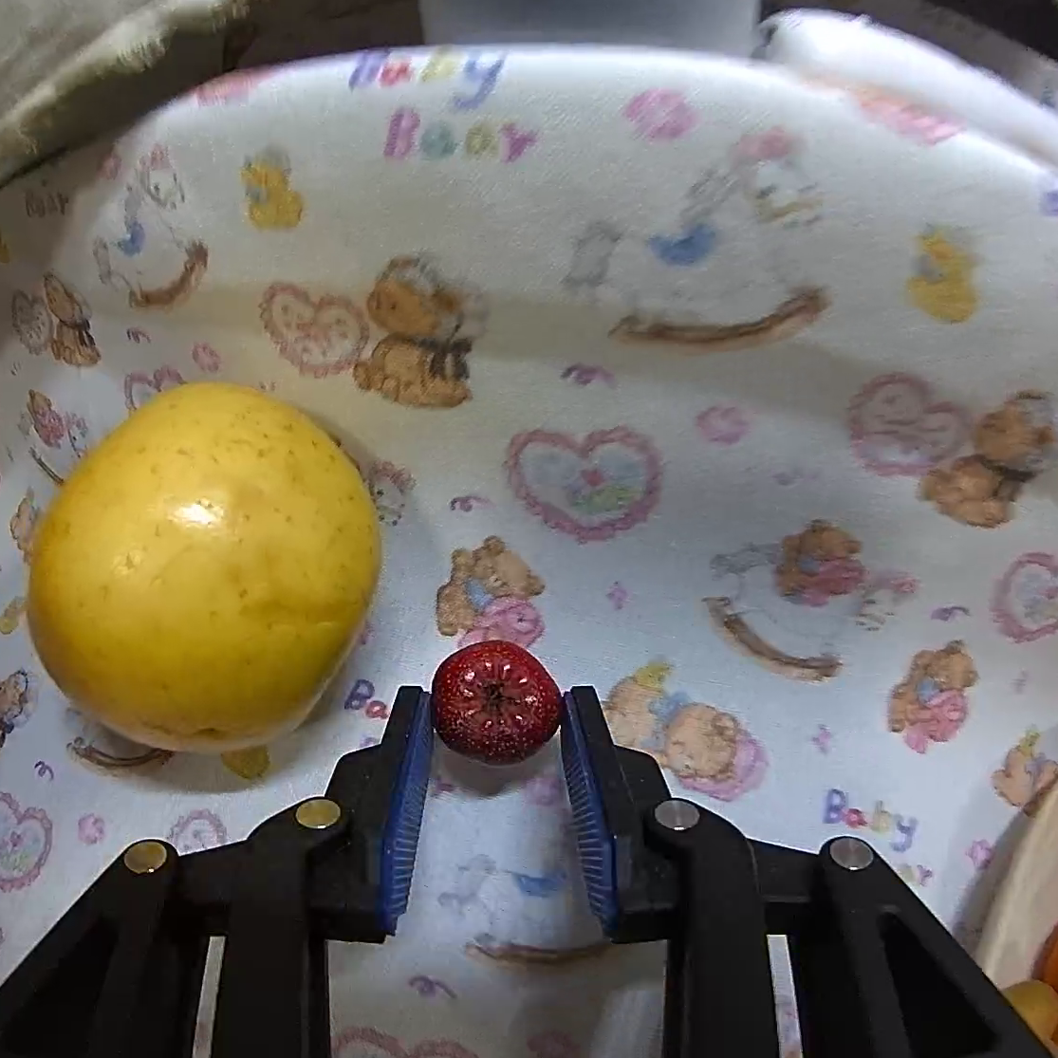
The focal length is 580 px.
Is the small red fruit near <496, 700>'s width bigger than 0.06 m? Reply YES or NO. -> NO.
Checking: how far is the big yellow fruit near <203, 564> from my camera right now? -> Approx. 0.092 m.
